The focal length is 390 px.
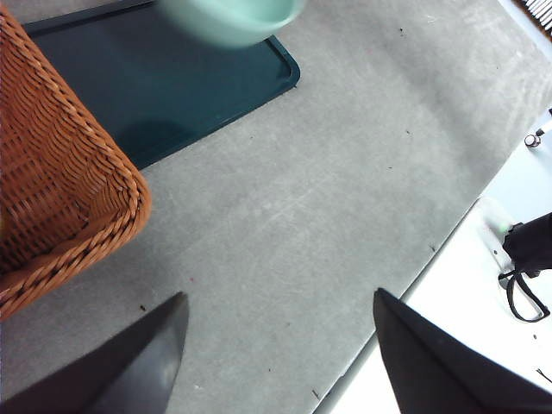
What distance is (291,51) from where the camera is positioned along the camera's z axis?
0.486m

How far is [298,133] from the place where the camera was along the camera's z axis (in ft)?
1.436

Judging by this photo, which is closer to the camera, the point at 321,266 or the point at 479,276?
the point at 321,266

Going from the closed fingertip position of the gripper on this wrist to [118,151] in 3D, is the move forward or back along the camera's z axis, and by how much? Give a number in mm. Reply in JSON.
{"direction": "forward", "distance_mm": 151}

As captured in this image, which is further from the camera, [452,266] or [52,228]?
[452,266]

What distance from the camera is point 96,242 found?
0.245 m

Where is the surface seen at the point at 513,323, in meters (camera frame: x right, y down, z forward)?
(0.269, 0.135, 0.459)

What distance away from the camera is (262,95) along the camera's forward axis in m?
0.431

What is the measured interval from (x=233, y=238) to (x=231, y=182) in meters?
0.057

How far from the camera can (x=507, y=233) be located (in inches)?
20.41

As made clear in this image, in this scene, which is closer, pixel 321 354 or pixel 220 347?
pixel 220 347

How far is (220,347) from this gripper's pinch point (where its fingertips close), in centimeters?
21.2

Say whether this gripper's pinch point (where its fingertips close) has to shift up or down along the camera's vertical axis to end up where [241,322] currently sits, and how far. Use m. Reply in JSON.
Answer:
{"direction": "down", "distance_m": 0.066}

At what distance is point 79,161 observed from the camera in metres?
0.282

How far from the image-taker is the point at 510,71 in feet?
2.337

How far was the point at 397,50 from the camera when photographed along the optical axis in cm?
58.4

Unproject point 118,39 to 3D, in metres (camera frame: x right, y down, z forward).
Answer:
(-0.159, -0.163, 0.381)

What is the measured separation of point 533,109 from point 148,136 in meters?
0.663

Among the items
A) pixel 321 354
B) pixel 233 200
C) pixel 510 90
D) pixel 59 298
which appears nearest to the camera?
pixel 59 298

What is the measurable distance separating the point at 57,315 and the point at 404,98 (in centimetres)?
48.1

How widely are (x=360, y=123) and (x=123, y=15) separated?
0.937ft

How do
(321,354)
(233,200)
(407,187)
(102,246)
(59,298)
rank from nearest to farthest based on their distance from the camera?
(102,246), (59,298), (321,354), (233,200), (407,187)

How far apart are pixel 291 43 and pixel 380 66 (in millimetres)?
140

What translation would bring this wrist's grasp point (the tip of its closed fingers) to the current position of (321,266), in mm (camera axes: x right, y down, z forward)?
(37, 28, 257)

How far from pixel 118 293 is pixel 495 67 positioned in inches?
27.88

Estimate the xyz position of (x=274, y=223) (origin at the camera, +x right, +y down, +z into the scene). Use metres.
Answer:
(-0.008, 0.016, 0.378)

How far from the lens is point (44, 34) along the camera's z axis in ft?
1.147
